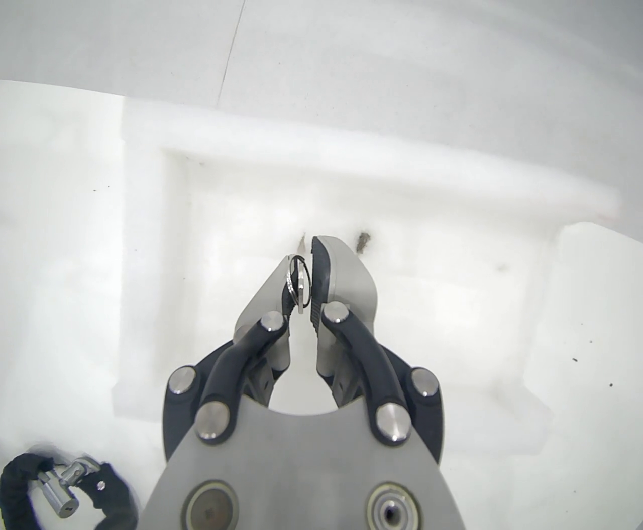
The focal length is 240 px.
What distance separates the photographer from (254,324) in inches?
3.44

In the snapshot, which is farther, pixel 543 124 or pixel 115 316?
pixel 543 124

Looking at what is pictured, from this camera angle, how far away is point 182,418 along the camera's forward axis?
6.4cm

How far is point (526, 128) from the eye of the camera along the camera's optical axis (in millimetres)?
705

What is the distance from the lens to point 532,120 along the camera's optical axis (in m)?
0.701

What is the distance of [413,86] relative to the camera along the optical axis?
70.8cm

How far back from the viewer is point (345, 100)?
721 millimetres

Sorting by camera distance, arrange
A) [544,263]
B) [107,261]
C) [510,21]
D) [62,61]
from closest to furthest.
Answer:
[544,263]
[107,261]
[510,21]
[62,61]

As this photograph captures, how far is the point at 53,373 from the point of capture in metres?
0.203

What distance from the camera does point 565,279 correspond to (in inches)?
6.30

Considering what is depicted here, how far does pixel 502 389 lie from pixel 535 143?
2.999 feet

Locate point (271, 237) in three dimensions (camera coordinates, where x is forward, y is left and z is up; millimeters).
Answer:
(176, 30, 13)

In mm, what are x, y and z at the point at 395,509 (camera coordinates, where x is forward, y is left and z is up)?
(45, -17, -52)

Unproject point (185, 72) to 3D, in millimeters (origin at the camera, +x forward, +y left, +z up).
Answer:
(718, 395, 569)

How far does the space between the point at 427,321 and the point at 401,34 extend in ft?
3.000

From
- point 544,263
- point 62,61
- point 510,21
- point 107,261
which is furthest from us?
point 62,61

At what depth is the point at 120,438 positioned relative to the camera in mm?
208

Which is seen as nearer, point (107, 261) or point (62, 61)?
point (107, 261)

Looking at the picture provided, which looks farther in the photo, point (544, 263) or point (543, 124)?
point (543, 124)

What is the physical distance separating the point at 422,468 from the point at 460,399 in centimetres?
15.0

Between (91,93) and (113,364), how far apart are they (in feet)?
0.715

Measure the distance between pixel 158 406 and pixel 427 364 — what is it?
8.84 inches

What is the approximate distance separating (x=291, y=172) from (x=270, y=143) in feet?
0.084
